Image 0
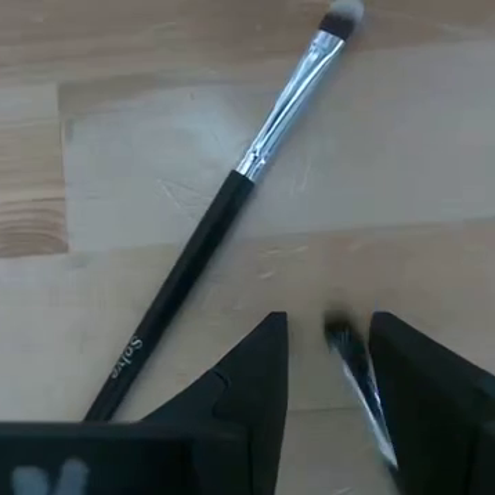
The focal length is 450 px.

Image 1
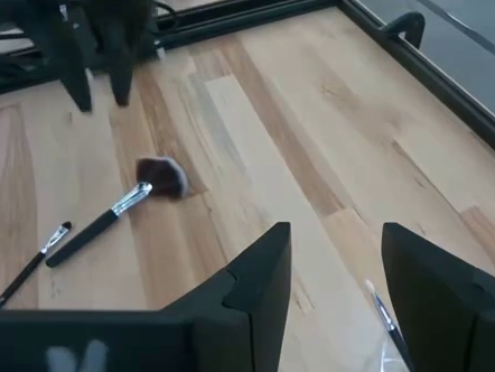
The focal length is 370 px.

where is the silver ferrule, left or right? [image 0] right
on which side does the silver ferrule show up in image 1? left
